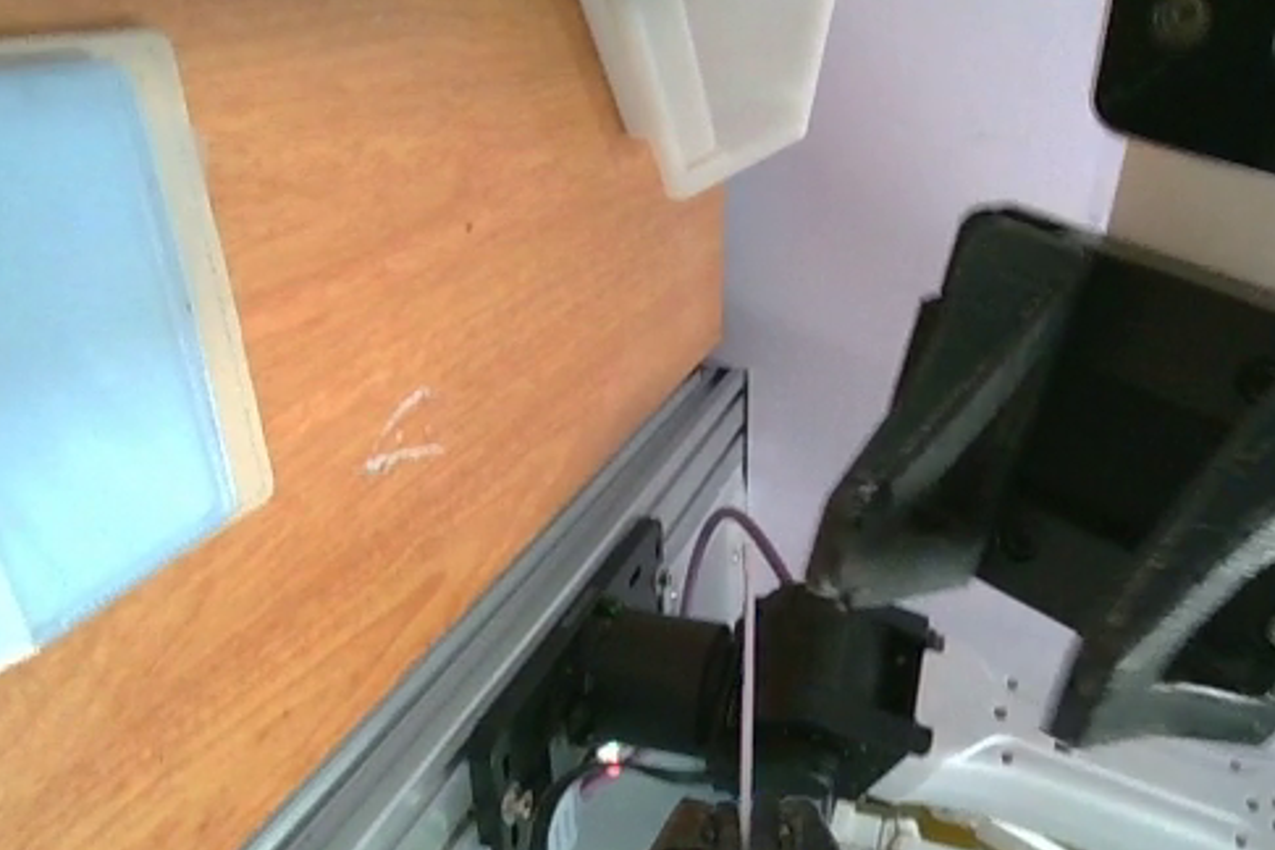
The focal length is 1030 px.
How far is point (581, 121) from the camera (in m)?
0.41
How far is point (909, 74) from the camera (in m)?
0.62
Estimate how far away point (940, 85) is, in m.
0.61
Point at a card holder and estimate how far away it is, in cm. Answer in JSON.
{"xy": [211, 261], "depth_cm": 21.7}
